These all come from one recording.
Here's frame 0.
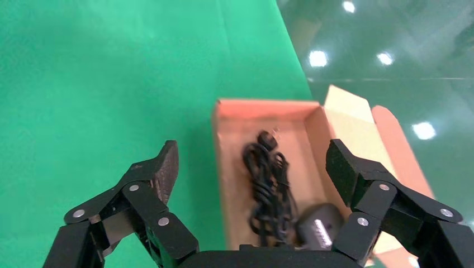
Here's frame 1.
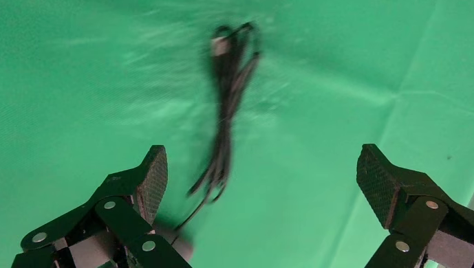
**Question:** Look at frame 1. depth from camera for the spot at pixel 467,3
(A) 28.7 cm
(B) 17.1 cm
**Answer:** (A) 28.7 cm

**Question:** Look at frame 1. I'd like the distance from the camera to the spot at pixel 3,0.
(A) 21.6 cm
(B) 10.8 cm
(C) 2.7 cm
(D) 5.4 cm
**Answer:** (A) 21.6 cm

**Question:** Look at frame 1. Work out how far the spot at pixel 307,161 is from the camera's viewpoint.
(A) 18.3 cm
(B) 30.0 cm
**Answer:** (B) 30.0 cm

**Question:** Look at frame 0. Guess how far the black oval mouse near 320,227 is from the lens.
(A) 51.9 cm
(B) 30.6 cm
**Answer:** (B) 30.6 cm

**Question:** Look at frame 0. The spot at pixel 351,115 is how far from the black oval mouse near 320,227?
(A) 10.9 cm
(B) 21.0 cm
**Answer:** (B) 21.0 cm

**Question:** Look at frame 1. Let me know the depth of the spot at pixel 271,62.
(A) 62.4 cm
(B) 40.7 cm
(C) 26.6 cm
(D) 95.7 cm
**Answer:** (C) 26.6 cm

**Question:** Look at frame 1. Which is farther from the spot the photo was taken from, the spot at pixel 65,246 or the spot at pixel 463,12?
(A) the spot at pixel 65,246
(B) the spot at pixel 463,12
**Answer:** (B) the spot at pixel 463,12

